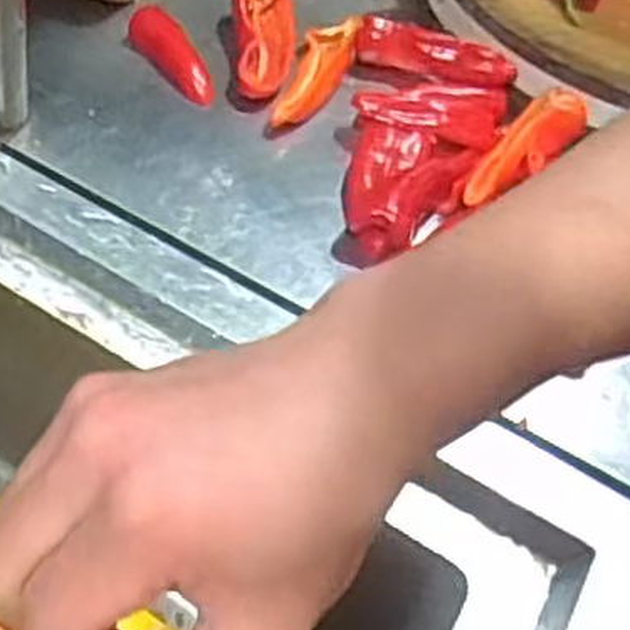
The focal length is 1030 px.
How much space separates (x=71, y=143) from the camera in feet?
2.40

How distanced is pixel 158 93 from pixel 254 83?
7.5 centimetres

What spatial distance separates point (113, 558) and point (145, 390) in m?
0.04

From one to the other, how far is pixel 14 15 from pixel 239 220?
0.690 ft

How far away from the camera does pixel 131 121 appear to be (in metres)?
0.76

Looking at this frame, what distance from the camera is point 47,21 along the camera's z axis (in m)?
0.82

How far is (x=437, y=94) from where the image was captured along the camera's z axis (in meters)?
0.79

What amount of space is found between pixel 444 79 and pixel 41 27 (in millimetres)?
333

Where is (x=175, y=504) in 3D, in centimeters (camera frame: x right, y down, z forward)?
(-3.1, 4.1, 23.6)

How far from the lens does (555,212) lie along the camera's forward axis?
298 millimetres

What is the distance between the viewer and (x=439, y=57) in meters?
0.81

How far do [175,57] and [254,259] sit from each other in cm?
21.1

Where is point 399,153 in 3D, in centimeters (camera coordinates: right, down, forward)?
(6.1, -11.8, 75.6)

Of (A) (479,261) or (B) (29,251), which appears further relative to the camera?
(B) (29,251)

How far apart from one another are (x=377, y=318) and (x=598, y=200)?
0.07 m

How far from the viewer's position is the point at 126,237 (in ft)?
2.25

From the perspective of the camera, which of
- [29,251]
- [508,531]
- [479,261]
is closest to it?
[479,261]

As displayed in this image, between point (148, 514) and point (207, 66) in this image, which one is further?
point (207, 66)

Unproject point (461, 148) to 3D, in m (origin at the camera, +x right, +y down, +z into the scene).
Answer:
(0.107, -0.123, 0.769)

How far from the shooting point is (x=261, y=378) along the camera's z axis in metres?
0.27

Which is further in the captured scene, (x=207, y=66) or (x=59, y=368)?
(x=59, y=368)

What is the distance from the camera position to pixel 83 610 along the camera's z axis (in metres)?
0.24

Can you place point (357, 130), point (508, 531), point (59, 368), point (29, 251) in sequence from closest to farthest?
point (508, 531) < point (29, 251) < point (357, 130) < point (59, 368)
